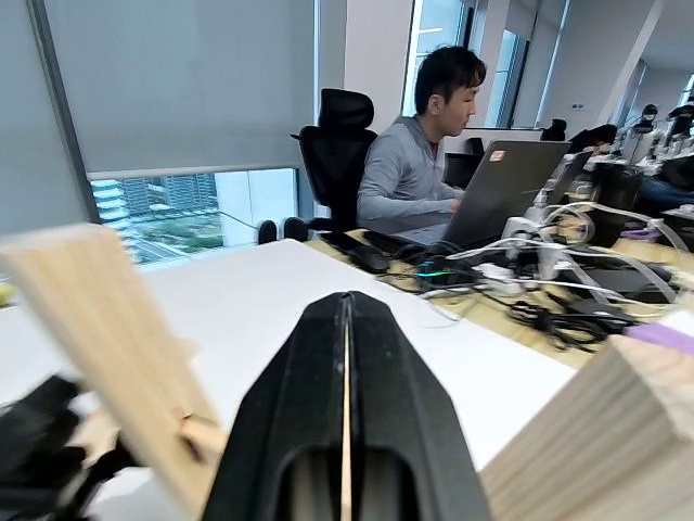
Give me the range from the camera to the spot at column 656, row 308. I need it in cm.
58.8 cm
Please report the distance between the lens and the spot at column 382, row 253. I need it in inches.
28.3 in
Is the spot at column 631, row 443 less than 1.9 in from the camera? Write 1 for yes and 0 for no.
0
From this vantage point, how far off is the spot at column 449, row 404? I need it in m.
0.062 m
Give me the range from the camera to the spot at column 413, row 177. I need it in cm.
105.8 cm
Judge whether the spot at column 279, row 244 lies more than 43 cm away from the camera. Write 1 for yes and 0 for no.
1
